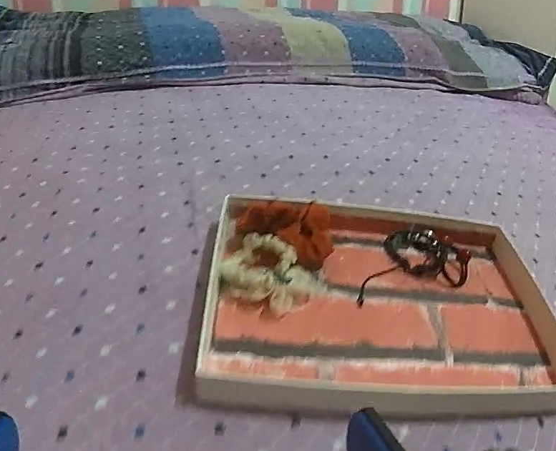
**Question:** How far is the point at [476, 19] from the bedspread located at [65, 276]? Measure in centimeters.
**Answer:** 187.1

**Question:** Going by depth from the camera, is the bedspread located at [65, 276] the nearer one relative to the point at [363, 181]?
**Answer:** Yes

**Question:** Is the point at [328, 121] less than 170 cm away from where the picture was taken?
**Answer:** Yes

